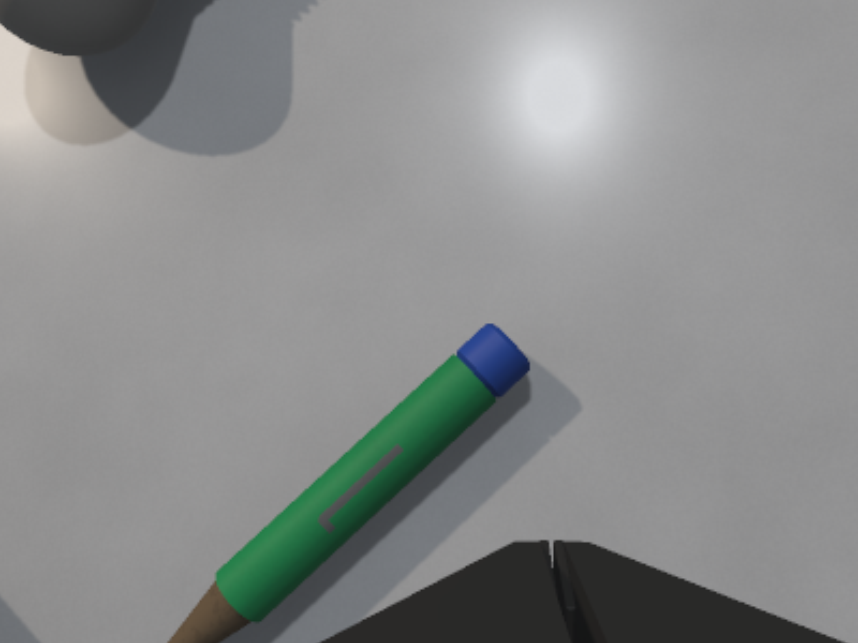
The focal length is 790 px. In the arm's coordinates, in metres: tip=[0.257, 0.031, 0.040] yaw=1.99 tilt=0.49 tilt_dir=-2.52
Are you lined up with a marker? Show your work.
Marker: pixel (346, 498)
Where the gripper would land: (554, 559)
Error right in the image ≈ -0.038 m
Error up in the image ≈ 0.011 m
Image right, in the arm's axes = (cos(yaw), sin(yaw)) = (cos(1.99), sin(1.99)) = (-0.407, 0.913)
Image up, in the arm's axes = (-sin(yaw), cos(yaw)) = (-0.913, -0.407)
Move = error right × image right + error up × image up = -0.038 × (-0.407, 0.913) + 0.011 × (-0.913, -0.407) = (0.005, -0.039) m
Target = tip + move = (0.257, 0.031) + (0.005, -0.039) = (0.262, -0.008) m
Distance to move = √(0.005² + (-0.039)²) = 0.039 m
Lined up (within 0.02 m)? 0.039 ≥ 0.02, so no
